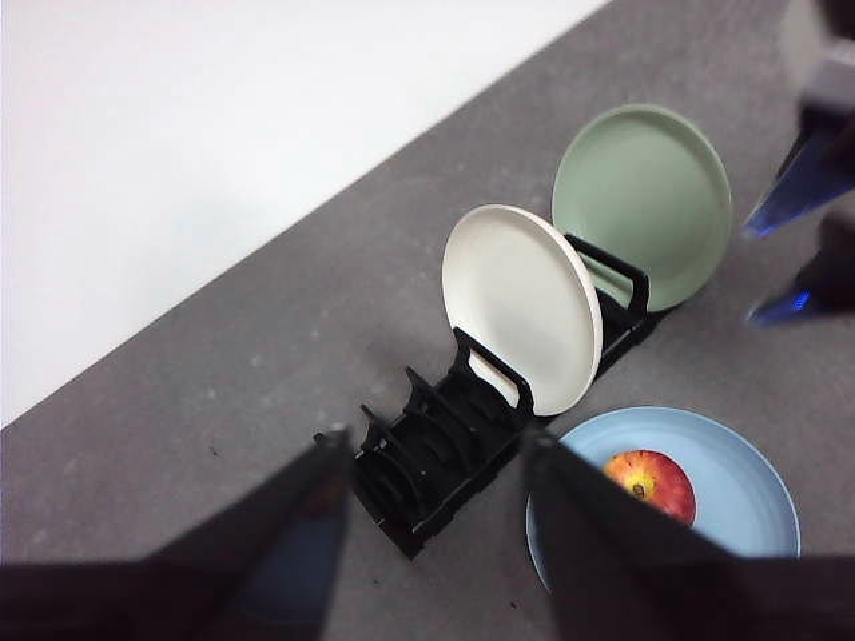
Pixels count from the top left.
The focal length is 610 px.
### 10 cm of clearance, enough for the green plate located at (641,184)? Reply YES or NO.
NO

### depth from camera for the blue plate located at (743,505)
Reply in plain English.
Along the camera's viewing axis, the blue plate located at (743,505) is 47.3 cm out.

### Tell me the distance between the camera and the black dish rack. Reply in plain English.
The image puts the black dish rack at a depth of 57.2 cm.

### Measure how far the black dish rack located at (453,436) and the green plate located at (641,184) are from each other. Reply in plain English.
The straight-line distance between the black dish rack located at (453,436) and the green plate located at (641,184) is 30.2 cm.

